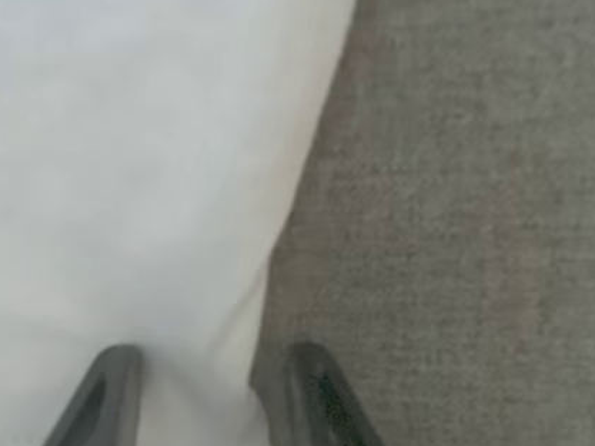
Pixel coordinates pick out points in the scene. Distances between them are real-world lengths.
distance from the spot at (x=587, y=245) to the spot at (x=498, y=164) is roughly 0.6 inches
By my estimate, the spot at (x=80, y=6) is 3.6 inches from the camera.
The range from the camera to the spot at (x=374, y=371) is 4.1 inches.
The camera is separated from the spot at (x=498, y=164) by 3.9 inches.
